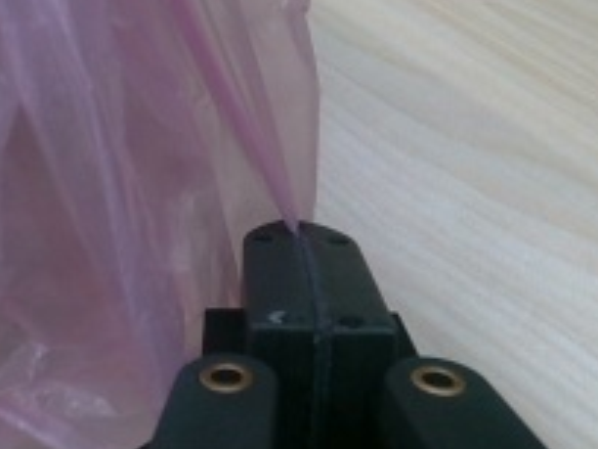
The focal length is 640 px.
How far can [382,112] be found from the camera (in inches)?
10.49

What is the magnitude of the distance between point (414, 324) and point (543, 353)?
4.3 centimetres

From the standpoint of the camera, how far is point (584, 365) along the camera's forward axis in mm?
220

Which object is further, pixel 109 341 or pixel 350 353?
pixel 109 341

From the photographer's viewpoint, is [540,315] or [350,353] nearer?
[350,353]

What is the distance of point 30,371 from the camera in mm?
214

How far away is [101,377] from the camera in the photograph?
21.2cm

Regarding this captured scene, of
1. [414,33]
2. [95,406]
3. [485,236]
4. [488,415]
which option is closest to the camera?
[488,415]

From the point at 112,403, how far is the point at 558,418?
145 mm

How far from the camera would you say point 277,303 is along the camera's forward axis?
0.283ft

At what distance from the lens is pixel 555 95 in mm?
267

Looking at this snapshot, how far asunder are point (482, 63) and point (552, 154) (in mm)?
50

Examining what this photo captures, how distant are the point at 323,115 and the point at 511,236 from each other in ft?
0.285

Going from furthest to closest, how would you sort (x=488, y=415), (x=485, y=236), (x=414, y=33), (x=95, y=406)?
(x=414, y=33), (x=485, y=236), (x=95, y=406), (x=488, y=415)

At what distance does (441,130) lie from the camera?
0.858 feet

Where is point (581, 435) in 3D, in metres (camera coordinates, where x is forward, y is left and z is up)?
(0.211, -0.088, -0.067)

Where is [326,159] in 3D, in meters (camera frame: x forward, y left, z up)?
(0.258, -0.010, 0.026)

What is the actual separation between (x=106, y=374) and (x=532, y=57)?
21.1cm

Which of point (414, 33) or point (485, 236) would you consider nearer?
point (485, 236)

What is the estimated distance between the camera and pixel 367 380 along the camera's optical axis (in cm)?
8.1

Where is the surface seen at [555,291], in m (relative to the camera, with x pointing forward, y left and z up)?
(0.231, -0.088, -0.023)

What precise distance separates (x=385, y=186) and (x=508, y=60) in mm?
80

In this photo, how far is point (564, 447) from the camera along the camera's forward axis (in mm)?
209
